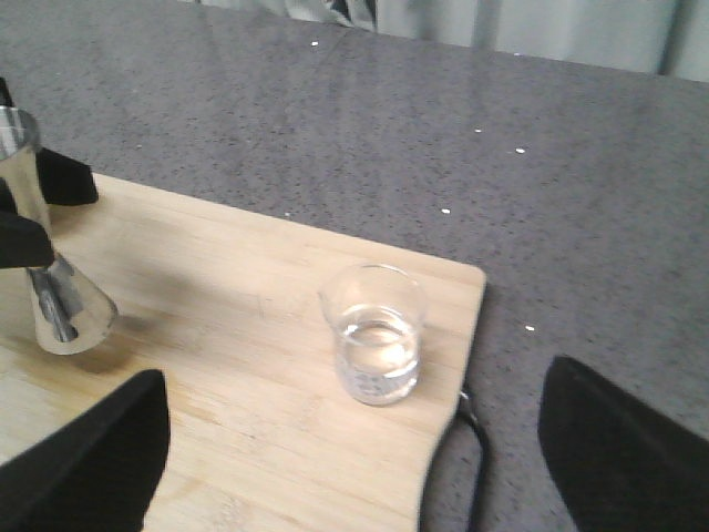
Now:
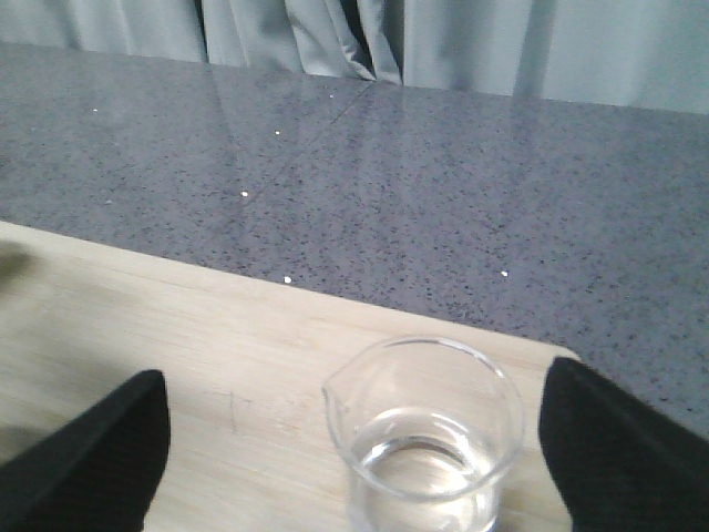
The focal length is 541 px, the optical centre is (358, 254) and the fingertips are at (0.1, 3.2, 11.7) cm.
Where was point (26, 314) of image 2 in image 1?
[105, 239]
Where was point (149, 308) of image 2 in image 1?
[192, 236]
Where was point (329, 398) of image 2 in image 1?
[322, 298]
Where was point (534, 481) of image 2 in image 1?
[445, 346]
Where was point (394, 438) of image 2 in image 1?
[360, 321]
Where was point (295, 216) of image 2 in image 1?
[289, 161]
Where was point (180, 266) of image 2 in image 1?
[209, 205]
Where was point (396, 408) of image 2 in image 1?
[360, 304]
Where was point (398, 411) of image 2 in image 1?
[362, 306]
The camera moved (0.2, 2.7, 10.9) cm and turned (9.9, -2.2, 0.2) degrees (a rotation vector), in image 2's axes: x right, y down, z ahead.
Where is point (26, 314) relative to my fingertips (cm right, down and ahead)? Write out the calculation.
In image 1: (105, 239)
Lens distortion: small
Corrected for the turn = (105, 239) rotated by (-9.9, 2.2, -0.2) degrees = (128, 333)
Shift in x = 128 - 26 = 102 px
Pixels from centre = 128 - 358 = -230 px
Depth = (focal length · move right - pixels from centre · move ahead) / shift = (541 · 0.2 - (-230) · 10.9) / 102 = (108.2 - (-2507)) / 102 = 2615.2 / 102 = 25.6 cm
Right of the camera ≈ -15.5 cm
Down from the camera ≈ 2.8 cm
Offset = (right, down, depth) - fingertips = (-15.5, 2.8, 25.6) - (0.1, 3.2, 11.7) = (-15.6, -0.4, 13.9) cm
Between the fingers? no
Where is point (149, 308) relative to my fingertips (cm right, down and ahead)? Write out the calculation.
In image 1: (192, 236)
Lens distortion: small
Corrected for the turn = (192, 236) rotated by (-9.9, 2.2, -0.2) degrees = (213, 330)
Shift in x = 213 - 149 = 64 px
Pixels from centre = 213 - 358 = -145 px
Depth = (focal length · move right - pixels from centre · move ahead) / shift = (541 · 0.2 - (-145) · 10.9) / 64 = (108.2 - (-1580.5)) / 64 = 1688.7 / 64 = 26.4 cm
Right of the camera = (x - centre x) · depth / focal length = (149 - 358) · 26.4 / 541 = -10.2 cm
Down from the camera = (y - centre y) · depth / focal length = (308 - 254) · 26.4 / 541 = 2.6 cm
Offset = (right, down, depth) - fingertips = (-10.2, 2.6, 26.4) - (0.1, 3.2, 11.7) = (-10.3, -0.6, 14.7) cm
Between the fingers? no
